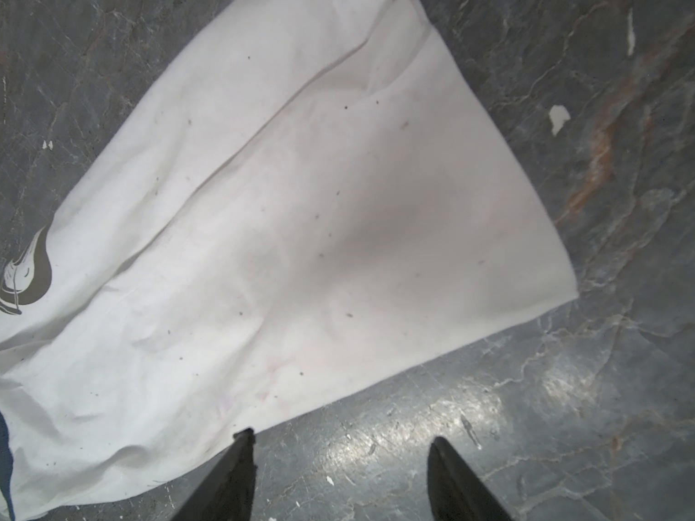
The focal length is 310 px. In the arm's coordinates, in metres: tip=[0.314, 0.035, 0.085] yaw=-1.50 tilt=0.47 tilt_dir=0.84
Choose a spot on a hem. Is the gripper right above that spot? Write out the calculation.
Hem: at (397, 361)
Where the gripper would land: (397, 358)
Error right in the picture ≈ -0.001 m
Error up in the picture ≈ -0.001 m
Picture right, in the arm's axes = (cos(yaw), sin(yaw)) = (cos(-1.50), sin(-1.50)) = (0.071, -0.997)
Picture up, in the arm's axes = (-sin(yaw), cos(yaw)) = (0.997, 0.071)
Move = error right * picture right + error up * picture up = -0.001 * (0.071, -0.997) + (-0.001) * (0.997, 0.071) = (-0.001, 0.001) m
Goal = tip + move = (0.314, 0.035) + (-0.001, 0.001) = (0.313, 0.036) m
Distance to move = sqrt((-0.001)^2 + 0.001^2) = 0.001 m
Lined up (within 0.02 m)? 0.001 < 0.02, so yes
